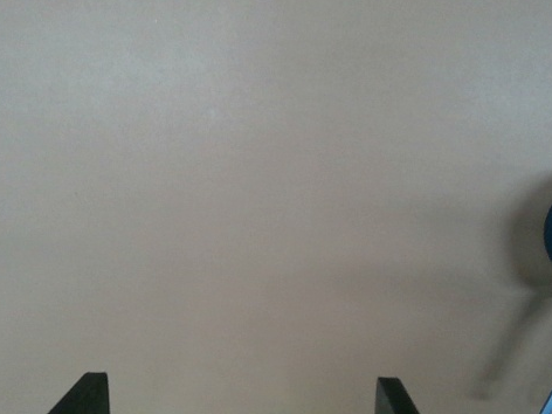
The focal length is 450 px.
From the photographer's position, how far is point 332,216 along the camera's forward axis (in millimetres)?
626

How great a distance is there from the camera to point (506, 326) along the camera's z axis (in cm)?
64.0

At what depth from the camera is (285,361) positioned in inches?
26.20

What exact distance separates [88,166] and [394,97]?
425 mm

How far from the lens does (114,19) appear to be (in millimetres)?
597

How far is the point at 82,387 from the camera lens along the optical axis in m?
0.133

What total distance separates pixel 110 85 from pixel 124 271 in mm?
260

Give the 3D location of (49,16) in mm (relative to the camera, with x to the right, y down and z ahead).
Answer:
(-297, -249, 601)

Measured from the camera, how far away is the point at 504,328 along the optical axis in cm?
64.0

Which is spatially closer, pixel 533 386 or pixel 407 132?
pixel 407 132

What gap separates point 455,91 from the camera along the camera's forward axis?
59.0cm

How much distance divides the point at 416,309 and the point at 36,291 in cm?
56.2

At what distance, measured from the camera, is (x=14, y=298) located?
0.671m

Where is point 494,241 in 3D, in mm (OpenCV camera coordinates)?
(299, 48, 620)

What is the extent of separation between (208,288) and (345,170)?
257 mm

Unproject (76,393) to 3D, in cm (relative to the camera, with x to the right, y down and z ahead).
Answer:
(-5.9, 5.5, 12.9)

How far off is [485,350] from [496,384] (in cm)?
5.8

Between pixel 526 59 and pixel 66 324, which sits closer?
pixel 526 59

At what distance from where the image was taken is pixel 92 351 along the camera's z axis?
679mm

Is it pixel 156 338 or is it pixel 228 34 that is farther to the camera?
pixel 156 338

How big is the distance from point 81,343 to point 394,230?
1.629 ft
